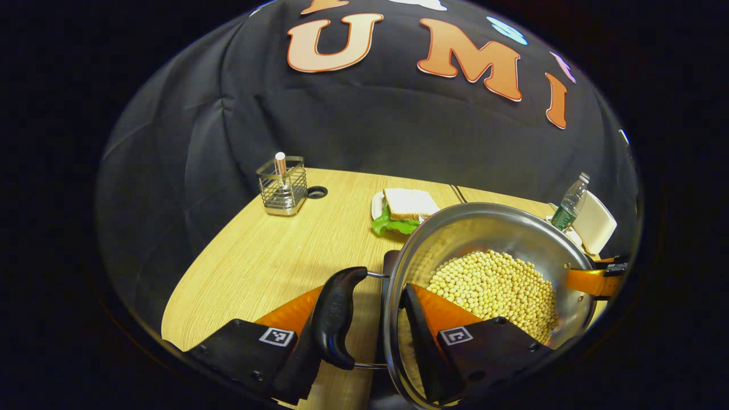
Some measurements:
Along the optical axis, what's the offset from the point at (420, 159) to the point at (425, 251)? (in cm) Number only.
-40.3
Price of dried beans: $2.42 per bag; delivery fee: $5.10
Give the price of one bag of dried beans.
One bag of dried beans costs $2.42.
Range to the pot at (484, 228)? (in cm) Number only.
20.1
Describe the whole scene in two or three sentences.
A light wooden table stands in front of a dark cloth backdrop decorated with large letters. On it are a shiny metal pot holding pale round beans, a sandwich with green leaf, a small wire holder and a bottle. Black and orange gripper parts with square printed markers reach in from the bottom and right.
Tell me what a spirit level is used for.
A spirit level is used to check whether a surface is perfectly horizontal or vertical.
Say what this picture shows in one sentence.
A wide-angle view shows gripper jaws around a metal pot of soybean-like beans on a table, with a sandwich, a wire basket and a bottle nearby.
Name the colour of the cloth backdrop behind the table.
The cloth backdrop is black.
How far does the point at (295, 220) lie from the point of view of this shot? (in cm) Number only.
40.9
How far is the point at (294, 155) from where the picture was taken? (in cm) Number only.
63.5
